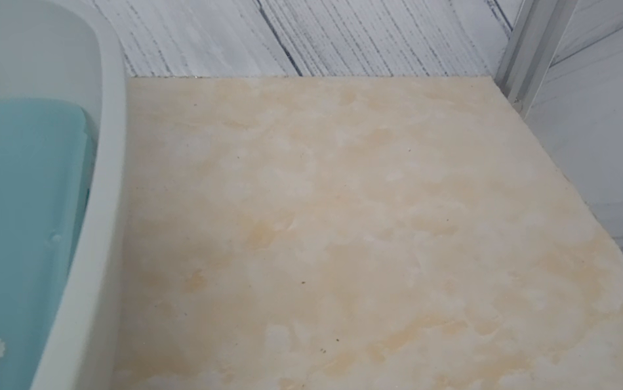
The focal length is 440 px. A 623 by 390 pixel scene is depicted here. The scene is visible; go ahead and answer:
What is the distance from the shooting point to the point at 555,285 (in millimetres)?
248

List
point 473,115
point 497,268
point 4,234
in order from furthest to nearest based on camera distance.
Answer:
point 473,115 > point 497,268 > point 4,234

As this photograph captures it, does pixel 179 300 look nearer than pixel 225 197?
Yes

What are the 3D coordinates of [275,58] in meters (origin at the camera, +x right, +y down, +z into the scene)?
(-0.032, -0.104, 0.405)

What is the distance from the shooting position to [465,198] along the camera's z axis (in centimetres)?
29.8

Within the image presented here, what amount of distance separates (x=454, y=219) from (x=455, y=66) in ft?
0.646

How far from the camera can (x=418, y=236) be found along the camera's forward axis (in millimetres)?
267

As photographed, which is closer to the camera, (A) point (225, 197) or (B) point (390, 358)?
(B) point (390, 358)

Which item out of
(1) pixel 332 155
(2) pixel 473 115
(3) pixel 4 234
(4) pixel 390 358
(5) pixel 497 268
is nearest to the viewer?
(3) pixel 4 234

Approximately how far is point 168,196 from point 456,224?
7.06 inches

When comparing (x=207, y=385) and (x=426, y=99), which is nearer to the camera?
(x=207, y=385)

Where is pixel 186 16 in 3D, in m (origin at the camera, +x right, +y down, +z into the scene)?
(-0.100, -0.128, 0.383)

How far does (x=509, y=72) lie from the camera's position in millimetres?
431

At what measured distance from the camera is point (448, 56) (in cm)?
42.8

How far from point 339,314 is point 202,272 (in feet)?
0.249

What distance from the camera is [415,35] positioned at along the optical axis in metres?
0.415

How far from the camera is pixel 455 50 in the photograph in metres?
0.427

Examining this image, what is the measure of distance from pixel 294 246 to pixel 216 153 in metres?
0.095

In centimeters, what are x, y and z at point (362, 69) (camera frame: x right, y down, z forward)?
(4.5, -10.0, 41.9)

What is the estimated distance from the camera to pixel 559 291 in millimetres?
245

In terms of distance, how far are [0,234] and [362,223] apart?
18.2 cm

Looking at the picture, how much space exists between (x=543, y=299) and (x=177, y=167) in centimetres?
23.3

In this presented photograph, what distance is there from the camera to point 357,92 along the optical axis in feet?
1.277
